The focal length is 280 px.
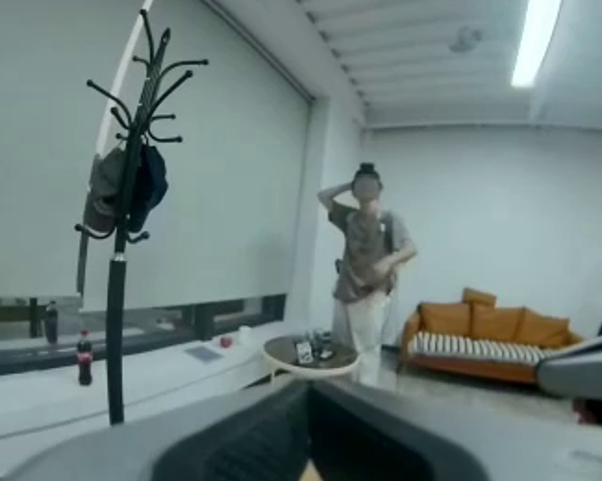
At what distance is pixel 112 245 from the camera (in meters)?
1.115

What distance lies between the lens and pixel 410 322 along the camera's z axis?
2.324m

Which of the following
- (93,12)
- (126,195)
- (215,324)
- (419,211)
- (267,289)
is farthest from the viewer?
(419,211)

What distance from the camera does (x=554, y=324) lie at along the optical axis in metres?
2.008

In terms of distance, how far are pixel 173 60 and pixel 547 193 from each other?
133.03 inches

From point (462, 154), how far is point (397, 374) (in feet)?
7.697

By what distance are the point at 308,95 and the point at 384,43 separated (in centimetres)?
80.9

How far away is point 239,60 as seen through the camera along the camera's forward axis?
5.435ft

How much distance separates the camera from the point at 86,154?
972 mm

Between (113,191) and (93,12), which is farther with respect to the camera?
(93,12)

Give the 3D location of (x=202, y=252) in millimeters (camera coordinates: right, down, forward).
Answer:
(-575, 71, 1584)

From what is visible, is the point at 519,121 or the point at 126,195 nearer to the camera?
the point at 126,195

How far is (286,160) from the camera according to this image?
7.362 feet

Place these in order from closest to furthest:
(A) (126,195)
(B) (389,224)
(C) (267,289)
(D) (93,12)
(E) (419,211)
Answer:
(A) (126,195), (D) (93,12), (B) (389,224), (C) (267,289), (E) (419,211)

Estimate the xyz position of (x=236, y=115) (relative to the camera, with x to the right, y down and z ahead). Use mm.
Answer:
(-420, -815, 1700)

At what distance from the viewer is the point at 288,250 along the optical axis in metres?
2.372

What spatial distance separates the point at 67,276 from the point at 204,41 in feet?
4.774

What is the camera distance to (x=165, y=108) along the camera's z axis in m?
1.259

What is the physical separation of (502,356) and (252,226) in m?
2.227

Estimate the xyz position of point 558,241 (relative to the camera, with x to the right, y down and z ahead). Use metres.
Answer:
(2.560, 0.015, 2.207)

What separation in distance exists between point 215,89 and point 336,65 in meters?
1.352

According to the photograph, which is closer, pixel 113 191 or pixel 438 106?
pixel 113 191

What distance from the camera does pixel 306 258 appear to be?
238.4 cm
